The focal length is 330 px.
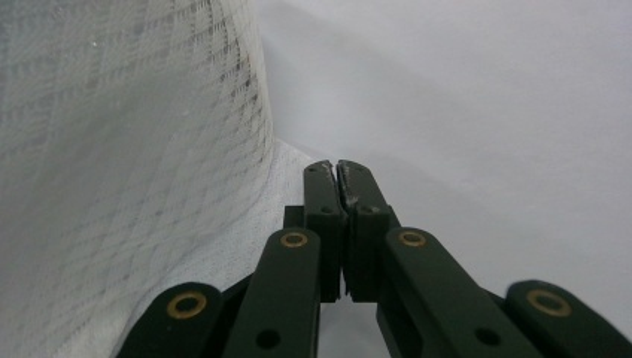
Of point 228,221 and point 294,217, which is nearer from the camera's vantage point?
point 294,217

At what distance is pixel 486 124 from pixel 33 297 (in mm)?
180

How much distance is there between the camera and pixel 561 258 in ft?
0.367

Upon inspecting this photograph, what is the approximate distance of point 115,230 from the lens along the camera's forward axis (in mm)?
119

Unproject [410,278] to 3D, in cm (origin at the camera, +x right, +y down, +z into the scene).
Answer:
(1.8, 1.9, 6.1)

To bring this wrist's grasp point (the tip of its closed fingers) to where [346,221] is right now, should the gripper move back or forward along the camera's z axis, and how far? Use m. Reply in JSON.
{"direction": "back", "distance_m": 0.030}

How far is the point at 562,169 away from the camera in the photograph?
0.400 feet

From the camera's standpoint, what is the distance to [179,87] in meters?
0.145

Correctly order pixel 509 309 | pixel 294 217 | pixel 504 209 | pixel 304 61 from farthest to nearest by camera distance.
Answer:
pixel 304 61 → pixel 504 209 → pixel 294 217 → pixel 509 309

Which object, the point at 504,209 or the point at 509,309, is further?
the point at 504,209

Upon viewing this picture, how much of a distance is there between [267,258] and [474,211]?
91 mm

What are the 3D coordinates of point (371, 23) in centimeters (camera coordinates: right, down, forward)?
(2.7, -7.4, 15.3)

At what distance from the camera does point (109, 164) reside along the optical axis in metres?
0.128

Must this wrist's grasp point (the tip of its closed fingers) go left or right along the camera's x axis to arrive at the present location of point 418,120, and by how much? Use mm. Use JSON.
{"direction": "right", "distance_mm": 36}

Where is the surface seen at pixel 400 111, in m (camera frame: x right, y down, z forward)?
(0.038, -0.030, 0.144)

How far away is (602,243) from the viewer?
0.366 feet

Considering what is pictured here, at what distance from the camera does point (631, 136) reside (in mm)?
122

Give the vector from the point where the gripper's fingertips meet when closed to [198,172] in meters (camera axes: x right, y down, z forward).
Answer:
(-0.055, -0.009, 0.016)

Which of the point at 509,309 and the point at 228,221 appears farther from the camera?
the point at 228,221

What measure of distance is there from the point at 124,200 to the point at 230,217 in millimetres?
40

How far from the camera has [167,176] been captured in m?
0.127

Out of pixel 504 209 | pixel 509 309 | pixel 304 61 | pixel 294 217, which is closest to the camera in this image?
pixel 509 309

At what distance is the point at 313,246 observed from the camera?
2.71 inches

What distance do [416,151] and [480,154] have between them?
25 mm

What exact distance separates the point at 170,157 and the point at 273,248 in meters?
0.082

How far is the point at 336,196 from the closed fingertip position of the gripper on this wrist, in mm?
26
